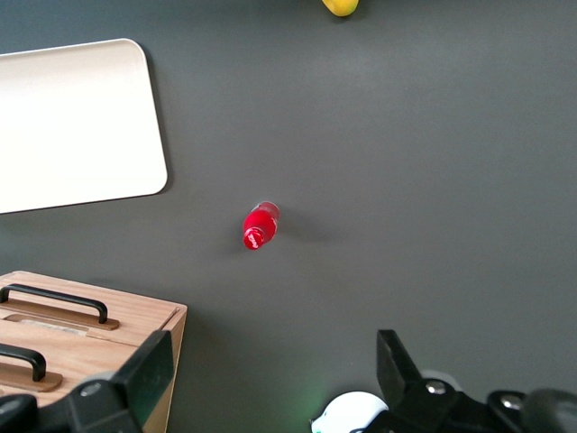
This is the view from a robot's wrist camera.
Estimate, in the real 3D scene, the distance from the spot at pixel <517, 406> to the spot at pixel <129, 80>. A rough figure will do. Answer: Around 0.68 meters, point to point.
Estimate the camera's range to the spot at pixel <366, 32>. A rough figure will do. Answer: 0.58 meters.
Say the depth of the spot at pixel <322, 142>. A rough figure will do. Answer: The depth is 0.62 meters.
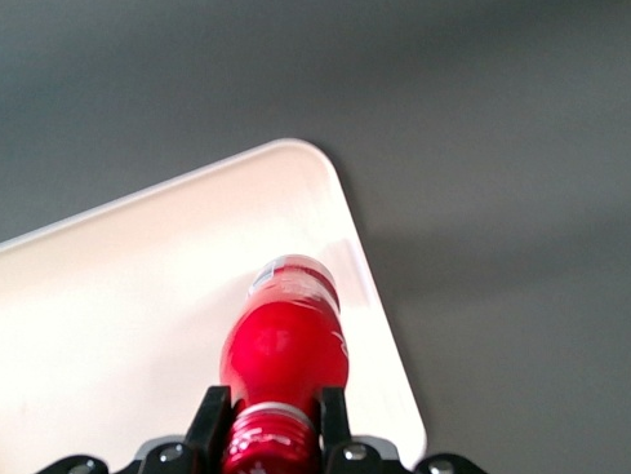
Estimate, in the real 3D scene, the distance from the spot at pixel <582, 243> to the spot at pixel <165, 247>. A rough figure will do. Answer: Around 0.28 meters, point to point.
Estimate the camera's range to the spot at pixel <447, 198>. A rough figure will do. Answer: 0.34 meters.
Say the depth of the spot at pixel <165, 247>. A rough figure will do. Answer: The depth is 0.35 meters.
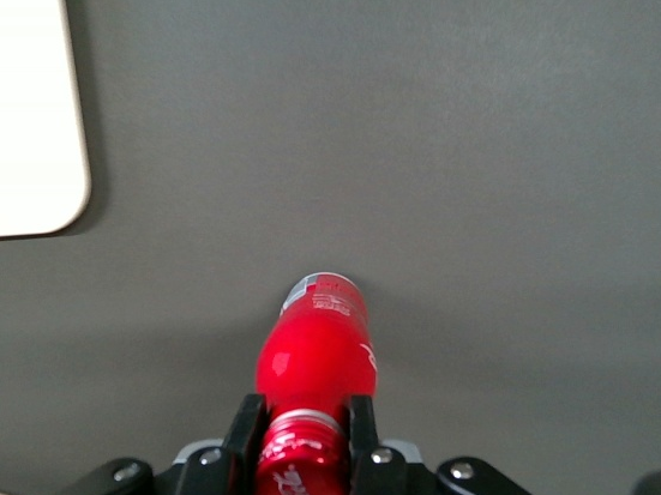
Estimate, in the real 3D scene, the distance from the spot at pixel <294, 64> to the spot at pixel <635, 261>. A rough figure will do. Answer: Around 0.24 meters, point to point.
Estimate the camera's range to the spot at pixel <635, 261>. A rough figure will do. Answer: 0.29 meters.
Say the depth of the spot at pixel <412, 182>. A rough figure will do. Answer: The depth is 0.28 meters.
